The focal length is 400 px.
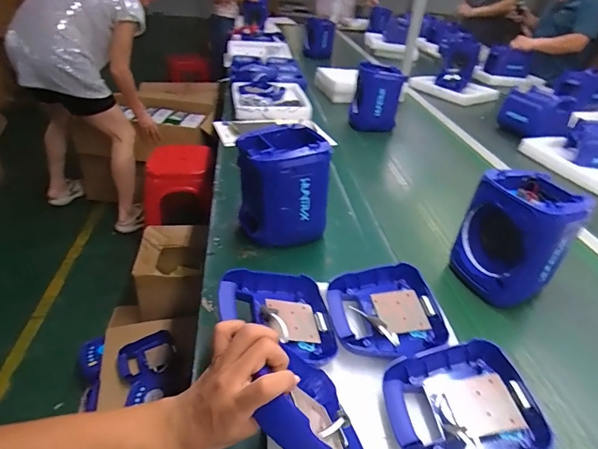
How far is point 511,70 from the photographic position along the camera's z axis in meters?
2.40

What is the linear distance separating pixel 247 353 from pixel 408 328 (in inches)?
13.61

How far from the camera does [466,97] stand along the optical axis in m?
2.07

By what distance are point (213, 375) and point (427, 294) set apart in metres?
0.42

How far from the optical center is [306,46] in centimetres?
247.3

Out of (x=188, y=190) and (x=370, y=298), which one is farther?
(x=188, y=190)

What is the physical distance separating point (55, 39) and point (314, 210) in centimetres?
155.6

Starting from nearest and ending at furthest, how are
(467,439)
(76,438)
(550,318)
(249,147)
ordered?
(76,438)
(467,439)
(249,147)
(550,318)

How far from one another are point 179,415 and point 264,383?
0.12m

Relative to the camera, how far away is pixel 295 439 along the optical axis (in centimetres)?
39.2

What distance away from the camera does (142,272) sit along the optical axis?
1435 millimetres

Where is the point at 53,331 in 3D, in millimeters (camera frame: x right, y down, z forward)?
(-915, 400, 1491)

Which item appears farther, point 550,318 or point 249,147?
point 550,318

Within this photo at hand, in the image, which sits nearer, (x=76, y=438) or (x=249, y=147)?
(x=76, y=438)

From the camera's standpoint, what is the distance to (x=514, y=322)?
30.14 inches

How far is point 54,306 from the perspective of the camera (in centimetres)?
159.4

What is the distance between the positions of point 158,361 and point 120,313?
1.001 feet

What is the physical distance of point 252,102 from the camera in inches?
63.37

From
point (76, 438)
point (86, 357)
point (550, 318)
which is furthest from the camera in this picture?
point (86, 357)

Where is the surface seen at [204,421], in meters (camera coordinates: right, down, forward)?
(-0.092, 0.193, 0.390)

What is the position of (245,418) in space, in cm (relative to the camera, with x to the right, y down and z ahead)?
(-5.1, 18.6, 38.1)

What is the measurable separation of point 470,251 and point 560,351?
13.80 inches

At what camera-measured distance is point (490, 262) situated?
78.9 cm
